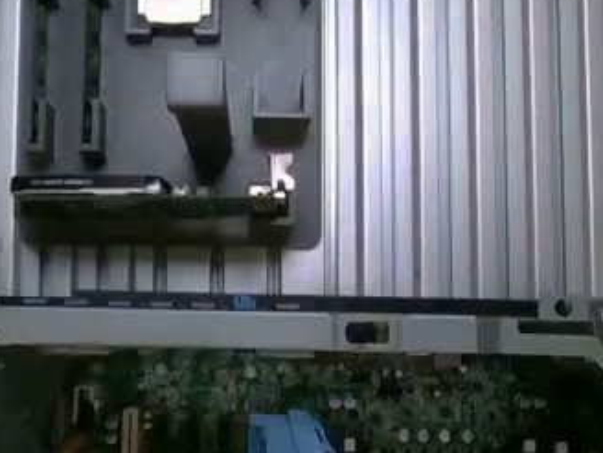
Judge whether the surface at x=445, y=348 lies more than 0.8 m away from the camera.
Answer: No.
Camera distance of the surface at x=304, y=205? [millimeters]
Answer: 500 mm.
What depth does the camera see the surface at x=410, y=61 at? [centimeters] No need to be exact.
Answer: 52 cm.
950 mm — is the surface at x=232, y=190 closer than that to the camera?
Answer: Yes.
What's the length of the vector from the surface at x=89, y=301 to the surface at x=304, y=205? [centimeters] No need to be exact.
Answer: 16 cm.
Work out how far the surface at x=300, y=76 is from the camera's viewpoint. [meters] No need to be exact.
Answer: 0.51 m.
